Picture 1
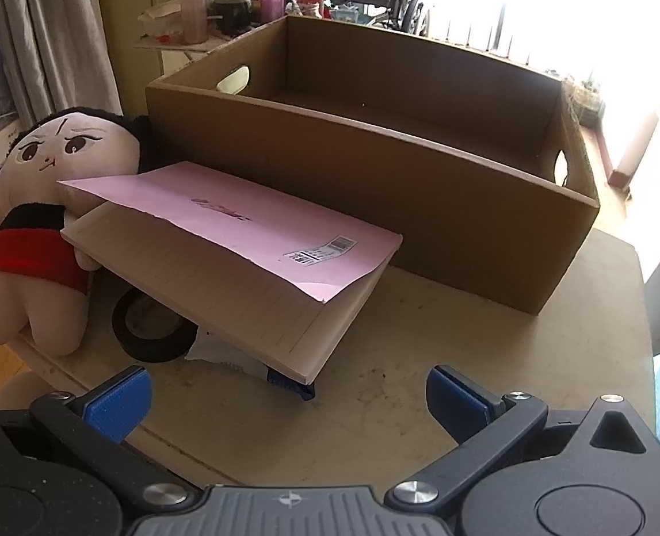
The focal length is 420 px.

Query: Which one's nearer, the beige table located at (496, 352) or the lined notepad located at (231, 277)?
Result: The lined notepad
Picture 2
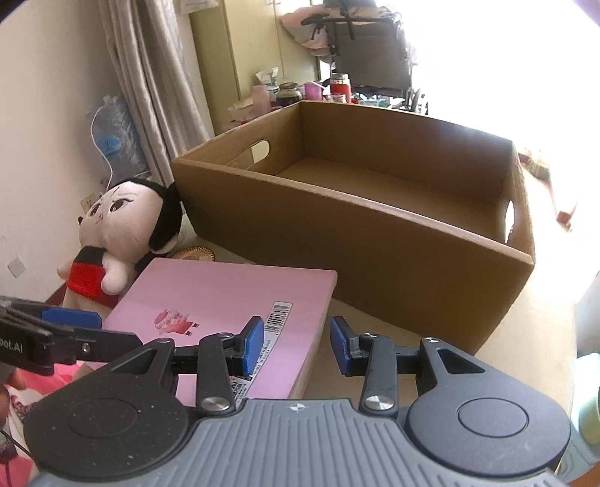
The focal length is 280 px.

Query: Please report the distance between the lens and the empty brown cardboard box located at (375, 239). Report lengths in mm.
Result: 189 mm
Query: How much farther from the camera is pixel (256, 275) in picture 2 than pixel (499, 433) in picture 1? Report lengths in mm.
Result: 100 mm
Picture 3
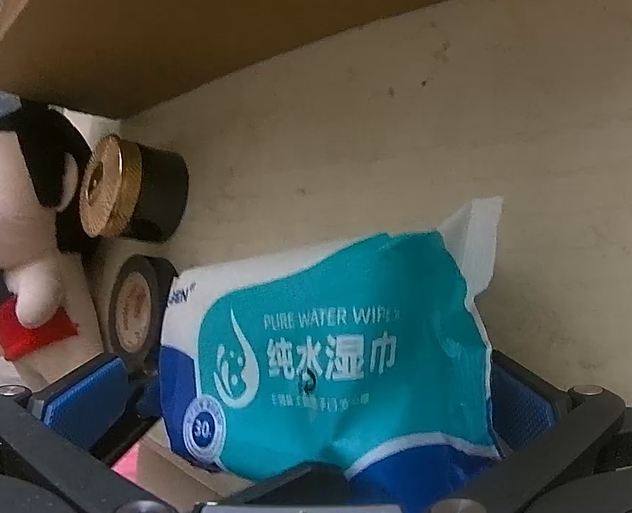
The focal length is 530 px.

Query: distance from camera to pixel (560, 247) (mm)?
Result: 136 mm
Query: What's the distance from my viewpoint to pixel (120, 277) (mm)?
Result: 294 mm
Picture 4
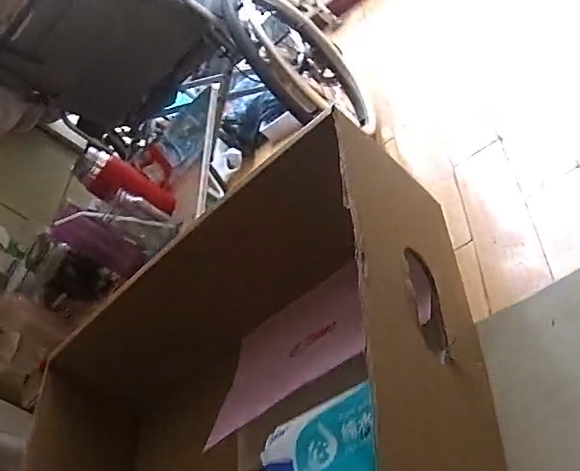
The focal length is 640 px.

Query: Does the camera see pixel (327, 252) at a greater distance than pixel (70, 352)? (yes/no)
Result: No
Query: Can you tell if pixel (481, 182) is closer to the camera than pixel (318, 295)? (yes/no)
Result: No
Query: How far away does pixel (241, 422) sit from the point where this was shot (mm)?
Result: 406 mm
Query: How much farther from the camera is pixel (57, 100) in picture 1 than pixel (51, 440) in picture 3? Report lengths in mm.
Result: 816 mm
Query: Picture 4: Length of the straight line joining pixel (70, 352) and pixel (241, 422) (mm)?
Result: 215 mm
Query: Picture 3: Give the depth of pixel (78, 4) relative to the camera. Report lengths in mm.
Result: 188 mm
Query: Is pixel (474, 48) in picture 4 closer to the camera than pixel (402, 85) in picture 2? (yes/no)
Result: No
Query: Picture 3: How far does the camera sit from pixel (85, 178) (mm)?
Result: 279 mm
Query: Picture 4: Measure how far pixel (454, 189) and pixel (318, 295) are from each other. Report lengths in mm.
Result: 923 mm
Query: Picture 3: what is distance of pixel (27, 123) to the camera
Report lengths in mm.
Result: 299 mm
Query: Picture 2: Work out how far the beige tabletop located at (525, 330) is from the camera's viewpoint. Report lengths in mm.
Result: 200 mm
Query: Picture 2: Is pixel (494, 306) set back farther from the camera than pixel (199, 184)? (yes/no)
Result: No
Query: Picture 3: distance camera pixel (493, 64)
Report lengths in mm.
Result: 155 mm
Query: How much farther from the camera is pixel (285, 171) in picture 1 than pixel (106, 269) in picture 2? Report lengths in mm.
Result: 82 mm
